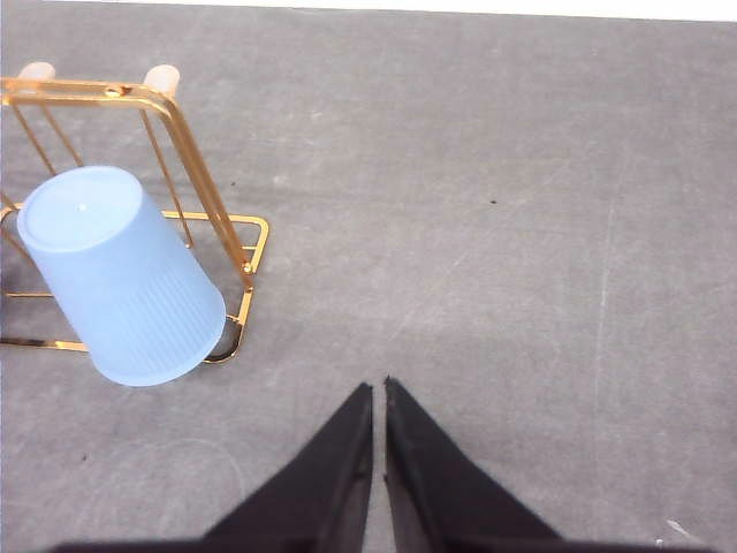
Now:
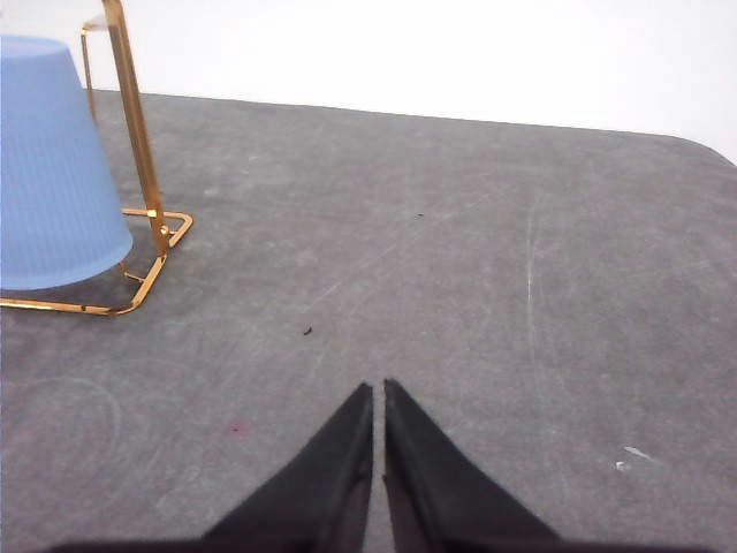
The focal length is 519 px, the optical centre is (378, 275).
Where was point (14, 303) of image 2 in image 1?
hidden
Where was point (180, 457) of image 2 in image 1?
hidden
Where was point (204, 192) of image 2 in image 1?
[274, 181]
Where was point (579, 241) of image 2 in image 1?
[664, 235]
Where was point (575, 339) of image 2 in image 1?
[640, 385]
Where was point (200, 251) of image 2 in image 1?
[281, 272]
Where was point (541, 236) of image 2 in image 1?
[623, 230]
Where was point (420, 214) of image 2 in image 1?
[493, 201]
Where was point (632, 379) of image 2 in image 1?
[689, 438]
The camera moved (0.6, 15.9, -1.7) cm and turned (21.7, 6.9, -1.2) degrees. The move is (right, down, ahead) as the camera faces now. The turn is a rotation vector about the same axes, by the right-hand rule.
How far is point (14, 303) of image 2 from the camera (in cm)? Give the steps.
Same point in image 1: hidden, so can't triangulate
Estimated depth ≈ 31.3 cm
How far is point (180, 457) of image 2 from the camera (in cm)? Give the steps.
Same point in image 1: hidden, so can't triangulate
Estimated depth ≈ 23.4 cm
